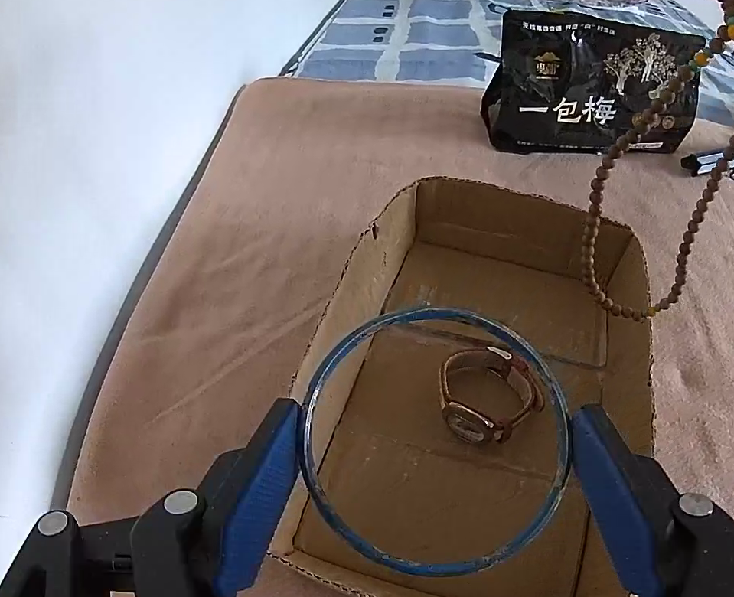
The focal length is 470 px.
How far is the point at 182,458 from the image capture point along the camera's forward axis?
0.265m

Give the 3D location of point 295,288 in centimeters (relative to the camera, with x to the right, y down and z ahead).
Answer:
(-5.2, -0.7, 34.6)

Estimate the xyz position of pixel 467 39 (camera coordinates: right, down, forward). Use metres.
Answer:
(0.155, -0.432, 0.691)

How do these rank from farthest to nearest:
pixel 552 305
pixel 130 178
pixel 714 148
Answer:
pixel 714 148 → pixel 130 178 → pixel 552 305

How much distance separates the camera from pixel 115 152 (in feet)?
1.061

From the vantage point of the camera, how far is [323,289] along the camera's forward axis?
0.343 meters

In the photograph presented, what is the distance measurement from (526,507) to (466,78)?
542mm

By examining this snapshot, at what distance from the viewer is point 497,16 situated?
786mm

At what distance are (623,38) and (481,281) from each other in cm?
29.2

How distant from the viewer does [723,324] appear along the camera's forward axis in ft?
0.984

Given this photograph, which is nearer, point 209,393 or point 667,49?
point 209,393

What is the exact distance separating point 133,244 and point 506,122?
36.3 cm

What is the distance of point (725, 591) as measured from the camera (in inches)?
1.72

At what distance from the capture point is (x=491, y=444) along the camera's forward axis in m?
0.257

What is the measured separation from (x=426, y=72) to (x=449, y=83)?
52 mm

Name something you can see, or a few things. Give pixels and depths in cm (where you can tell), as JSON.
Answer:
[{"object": "black snack bag", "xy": [590, 83], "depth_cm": 39.8}, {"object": "thin blue bangle", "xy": [356, 340]}, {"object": "brown watch", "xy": [490, 398], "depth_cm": 27.6}, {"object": "open cardboard box", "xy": [341, 299], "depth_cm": 26.9}]

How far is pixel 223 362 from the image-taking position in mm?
308
